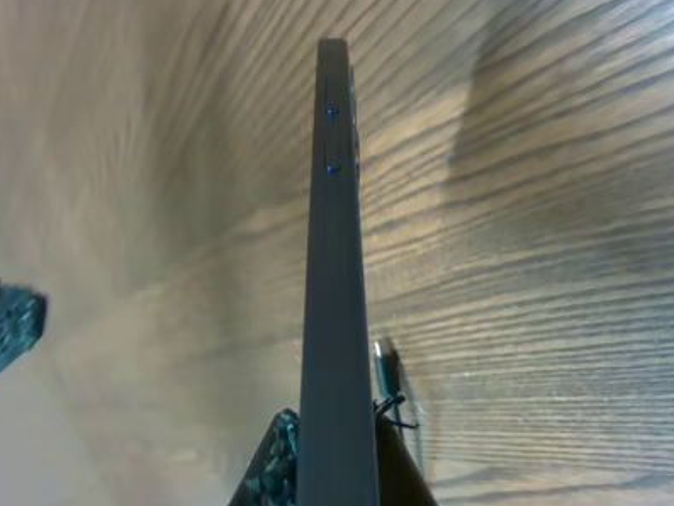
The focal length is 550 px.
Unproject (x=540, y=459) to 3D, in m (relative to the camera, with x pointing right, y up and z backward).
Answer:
(0.089, -0.090, -0.239)

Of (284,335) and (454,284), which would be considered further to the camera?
(284,335)

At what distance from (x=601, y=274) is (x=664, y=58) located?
7.4cm

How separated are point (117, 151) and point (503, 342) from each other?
36.1cm

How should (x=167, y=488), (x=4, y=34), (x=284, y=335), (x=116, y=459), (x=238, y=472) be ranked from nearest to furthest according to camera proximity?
(x=284, y=335) → (x=238, y=472) → (x=4, y=34) → (x=167, y=488) → (x=116, y=459)

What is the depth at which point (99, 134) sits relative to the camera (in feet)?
1.573

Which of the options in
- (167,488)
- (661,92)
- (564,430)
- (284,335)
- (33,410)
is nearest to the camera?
(661,92)

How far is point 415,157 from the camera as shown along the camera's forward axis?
0.785 feet

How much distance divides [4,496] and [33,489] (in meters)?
0.038

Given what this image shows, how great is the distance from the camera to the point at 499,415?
0.815ft

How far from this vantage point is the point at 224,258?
386 millimetres

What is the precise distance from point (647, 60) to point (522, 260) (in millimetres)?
84

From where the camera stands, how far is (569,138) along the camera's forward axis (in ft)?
0.618

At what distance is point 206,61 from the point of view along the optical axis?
33.1 cm

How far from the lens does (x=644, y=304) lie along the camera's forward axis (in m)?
0.187

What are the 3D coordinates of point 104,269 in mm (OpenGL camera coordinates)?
(-239, -16, -573)

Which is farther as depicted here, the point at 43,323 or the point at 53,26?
the point at 53,26

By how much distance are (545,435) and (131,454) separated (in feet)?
2.044

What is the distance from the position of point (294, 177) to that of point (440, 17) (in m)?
0.123

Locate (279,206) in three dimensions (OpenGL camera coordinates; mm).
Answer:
(-33, 27, -320)

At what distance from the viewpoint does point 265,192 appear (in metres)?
0.326

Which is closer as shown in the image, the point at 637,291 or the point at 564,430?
the point at 637,291

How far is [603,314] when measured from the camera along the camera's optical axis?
0.199 m
